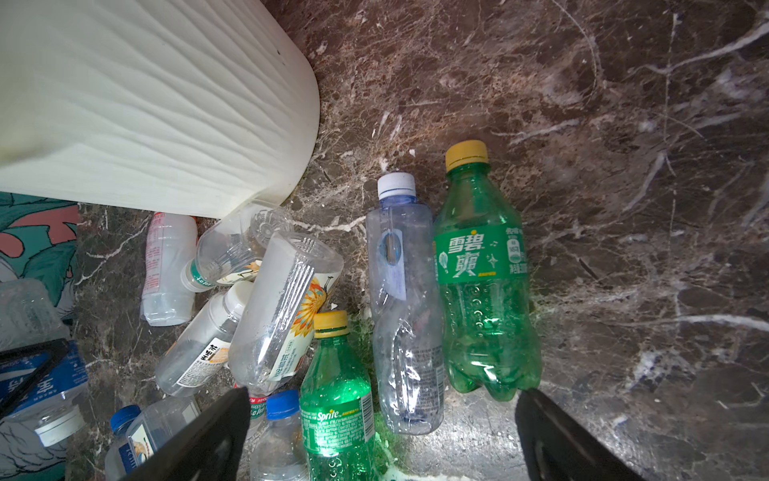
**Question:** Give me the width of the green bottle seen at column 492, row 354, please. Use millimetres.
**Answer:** About 57 millimetres.

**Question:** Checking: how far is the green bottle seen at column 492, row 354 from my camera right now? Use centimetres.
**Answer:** The camera is 16.4 centimetres from the green bottle seen at column 492, row 354.

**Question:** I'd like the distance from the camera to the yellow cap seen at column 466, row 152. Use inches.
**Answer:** Roughly 7.6 inches.

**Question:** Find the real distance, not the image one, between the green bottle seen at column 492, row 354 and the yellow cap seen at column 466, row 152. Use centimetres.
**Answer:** roughly 12.8 centimetres

